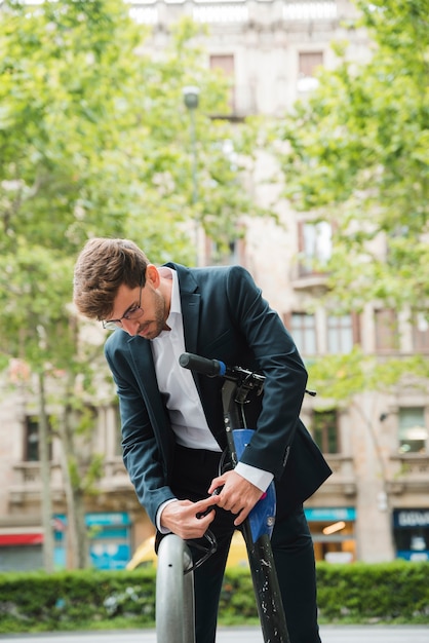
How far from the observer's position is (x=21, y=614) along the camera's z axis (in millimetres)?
12172

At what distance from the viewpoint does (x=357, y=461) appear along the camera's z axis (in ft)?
91.1

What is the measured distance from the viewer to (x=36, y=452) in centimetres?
2792

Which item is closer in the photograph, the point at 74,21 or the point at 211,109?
the point at 74,21

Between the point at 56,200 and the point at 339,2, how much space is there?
19.2 meters

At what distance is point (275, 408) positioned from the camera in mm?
2600

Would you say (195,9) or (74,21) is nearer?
(74,21)

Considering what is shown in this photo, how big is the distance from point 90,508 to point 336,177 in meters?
17.5

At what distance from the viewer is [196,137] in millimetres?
21062

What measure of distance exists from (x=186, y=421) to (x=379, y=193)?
11.9 metres

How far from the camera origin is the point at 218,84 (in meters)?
21.5

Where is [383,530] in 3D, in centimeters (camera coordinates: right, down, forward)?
(517, 640, 2733)

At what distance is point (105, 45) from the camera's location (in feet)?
43.7

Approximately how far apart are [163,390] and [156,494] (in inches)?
13.3

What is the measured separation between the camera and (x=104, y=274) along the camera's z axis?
249cm

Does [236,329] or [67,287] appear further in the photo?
[67,287]

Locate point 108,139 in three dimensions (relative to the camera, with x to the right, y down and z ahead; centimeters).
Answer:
(-189, -325, 1589)

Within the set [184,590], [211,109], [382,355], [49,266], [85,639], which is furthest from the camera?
[382,355]

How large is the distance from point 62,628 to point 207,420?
398 inches

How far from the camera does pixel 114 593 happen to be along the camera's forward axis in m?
12.1

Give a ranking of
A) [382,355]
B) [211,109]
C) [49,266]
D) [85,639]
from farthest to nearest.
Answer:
[382,355] → [211,109] → [49,266] → [85,639]

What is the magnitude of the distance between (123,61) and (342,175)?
6.09m

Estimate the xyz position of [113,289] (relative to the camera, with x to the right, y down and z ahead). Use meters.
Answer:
(-0.28, -0.09, 2.50)
